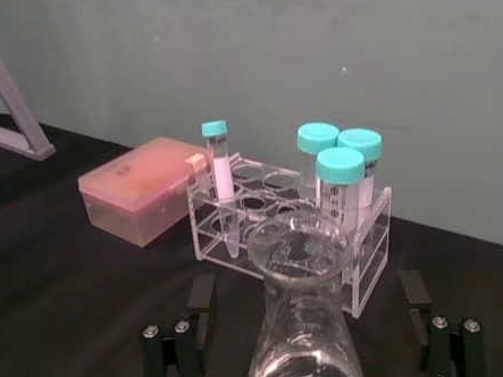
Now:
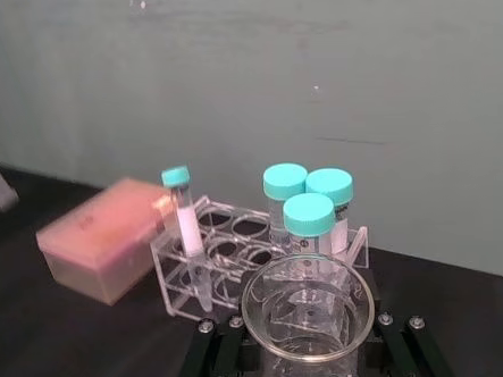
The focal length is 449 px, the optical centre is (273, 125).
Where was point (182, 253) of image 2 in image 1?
[216, 200]
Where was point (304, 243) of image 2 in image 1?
[335, 191]
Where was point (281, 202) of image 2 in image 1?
[312, 156]
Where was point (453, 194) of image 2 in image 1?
[471, 181]
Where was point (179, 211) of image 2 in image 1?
[215, 161]
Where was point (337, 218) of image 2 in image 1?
[365, 173]
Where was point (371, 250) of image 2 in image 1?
[392, 217]
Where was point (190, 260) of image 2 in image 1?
[223, 207]
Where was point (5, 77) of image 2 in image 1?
[41, 44]
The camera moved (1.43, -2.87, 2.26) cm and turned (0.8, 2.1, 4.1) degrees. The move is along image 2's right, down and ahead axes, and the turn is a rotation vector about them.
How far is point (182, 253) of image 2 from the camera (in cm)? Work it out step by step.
Match in image 1: (216, 200)
Lens distortion: small
With the camera's turn undone = (216, 200) rotated by (-0.8, -2.1, -4.1) degrees = (205, 211)
Disparity in y = 211 - 253 = -42 px
Pixels from centre = 211 - 125 = 86 px
Depth = (focal length * move down - pixels from centre * move ahead) / disparity = (449 * (-2.87) - 86 * 2.26) / (-42) = (-1288.63 - 194.36) / (-42) = -1482.99 / (-42) = 35.3 cm
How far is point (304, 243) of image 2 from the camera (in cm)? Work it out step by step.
Match in image 1: (335, 191)
Lens distortion: small
With the camera's turn undone = (335, 191) rotated by (-0.8, -2.1, -4.1) degrees = (323, 193)
Disparity in y = 193 - 243 = -50 px
Pixels from centre = 193 - 125 = 68 px
Depth = (focal length * move down - pixels from centre * move ahead) / disparity = (449 * (-2.87) - 68 * 2.26) / (-50) = (-1288.63 - 153.68) / (-50) = -1442.31 / (-50) = 28.8 cm
